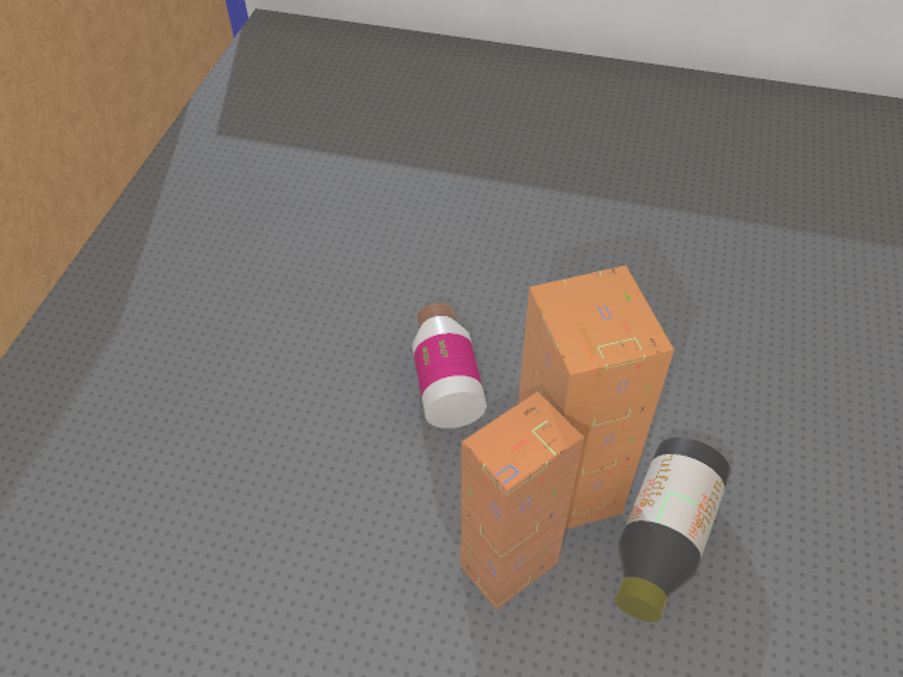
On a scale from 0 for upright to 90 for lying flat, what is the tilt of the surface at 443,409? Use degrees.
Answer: 0 deg.
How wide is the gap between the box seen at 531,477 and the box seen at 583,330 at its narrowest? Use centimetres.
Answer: 0.5 cm.
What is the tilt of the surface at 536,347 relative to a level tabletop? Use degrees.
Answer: 90 deg.
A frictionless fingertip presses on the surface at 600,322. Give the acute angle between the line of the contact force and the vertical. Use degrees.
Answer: 0 deg.
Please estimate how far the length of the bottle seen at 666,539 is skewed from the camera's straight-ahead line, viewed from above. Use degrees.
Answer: 27 deg.
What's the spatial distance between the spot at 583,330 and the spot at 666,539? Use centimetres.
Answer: 16.2 cm.
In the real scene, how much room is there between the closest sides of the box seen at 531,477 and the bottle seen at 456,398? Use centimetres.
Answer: 8.6 cm.
